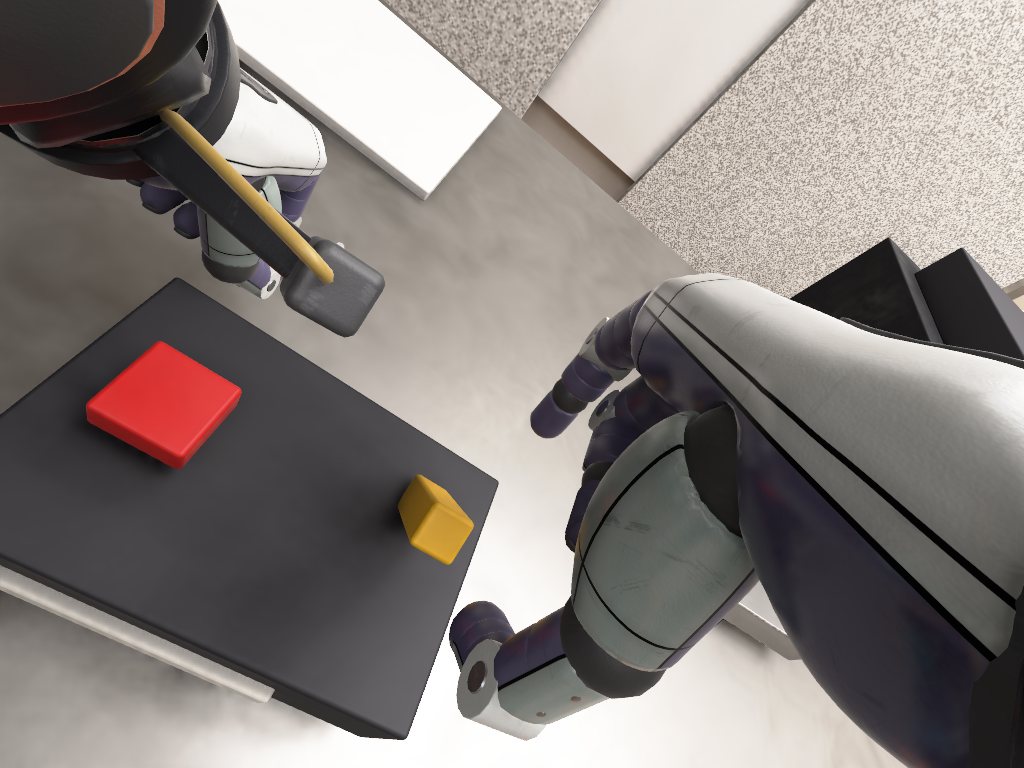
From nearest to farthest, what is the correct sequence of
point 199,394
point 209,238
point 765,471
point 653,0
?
point 765,471 < point 199,394 < point 209,238 < point 653,0

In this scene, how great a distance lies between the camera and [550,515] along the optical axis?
14.86 inches

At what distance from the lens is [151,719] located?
0.702 ft

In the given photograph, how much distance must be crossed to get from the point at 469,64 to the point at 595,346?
119.7 centimetres

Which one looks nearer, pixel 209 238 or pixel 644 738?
pixel 209 238

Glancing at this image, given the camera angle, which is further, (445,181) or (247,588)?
(445,181)

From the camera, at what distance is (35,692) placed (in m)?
0.200

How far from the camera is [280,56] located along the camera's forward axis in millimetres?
427

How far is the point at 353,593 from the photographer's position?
20.8 centimetres

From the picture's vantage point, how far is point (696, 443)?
0.081m

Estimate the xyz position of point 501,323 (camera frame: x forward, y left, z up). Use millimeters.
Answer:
(445, 9, 52)

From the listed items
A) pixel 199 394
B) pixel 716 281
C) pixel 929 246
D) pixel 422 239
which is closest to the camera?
pixel 716 281

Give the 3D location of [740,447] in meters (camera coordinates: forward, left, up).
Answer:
(0.073, -0.032, -0.009)

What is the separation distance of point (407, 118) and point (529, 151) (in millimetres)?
176

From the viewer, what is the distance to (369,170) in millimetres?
443

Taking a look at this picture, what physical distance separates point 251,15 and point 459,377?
352 millimetres

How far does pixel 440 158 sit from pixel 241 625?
423mm

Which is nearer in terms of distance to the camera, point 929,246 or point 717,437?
point 717,437

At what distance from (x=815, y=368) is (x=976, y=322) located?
60.4cm

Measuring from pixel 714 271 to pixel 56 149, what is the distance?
136.0 cm

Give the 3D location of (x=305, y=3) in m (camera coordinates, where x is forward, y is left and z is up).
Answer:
(0.480, 0.191, 0.353)

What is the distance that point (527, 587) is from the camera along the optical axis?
13.36 inches

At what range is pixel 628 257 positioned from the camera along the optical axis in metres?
0.625
